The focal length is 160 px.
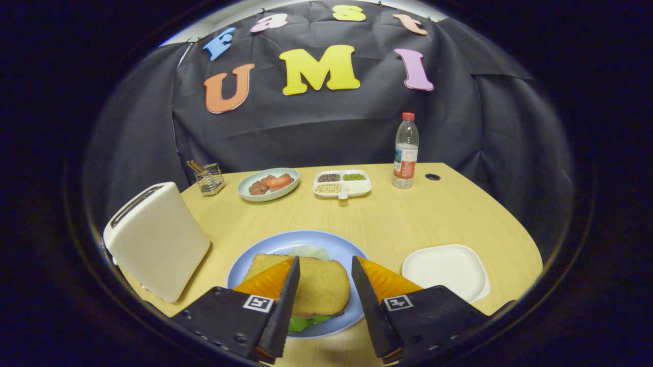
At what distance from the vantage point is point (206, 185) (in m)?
0.452

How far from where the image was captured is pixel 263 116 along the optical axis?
65.6 centimetres

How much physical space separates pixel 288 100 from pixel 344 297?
795 mm

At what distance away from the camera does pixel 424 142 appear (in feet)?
2.307

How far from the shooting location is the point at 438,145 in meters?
0.693

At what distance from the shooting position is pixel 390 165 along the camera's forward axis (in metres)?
0.628

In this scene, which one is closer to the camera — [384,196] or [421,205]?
[421,205]

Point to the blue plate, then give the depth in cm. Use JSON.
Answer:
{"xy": [336, 247], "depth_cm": 23.8}

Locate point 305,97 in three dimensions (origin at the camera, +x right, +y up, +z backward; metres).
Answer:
(-0.117, 0.463, -0.628)

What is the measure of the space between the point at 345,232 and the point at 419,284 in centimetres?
17.4

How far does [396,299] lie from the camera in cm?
6.1

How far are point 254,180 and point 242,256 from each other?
37.9cm

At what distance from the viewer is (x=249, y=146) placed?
713mm

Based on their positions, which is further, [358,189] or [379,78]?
[379,78]

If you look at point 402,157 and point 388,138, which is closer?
point 402,157

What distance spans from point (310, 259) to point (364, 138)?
2.184 feet

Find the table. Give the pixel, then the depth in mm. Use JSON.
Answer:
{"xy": [408, 213], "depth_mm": 335}

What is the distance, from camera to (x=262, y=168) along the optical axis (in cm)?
76.8

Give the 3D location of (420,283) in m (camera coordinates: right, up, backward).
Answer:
(0.124, -0.153, -0.163)
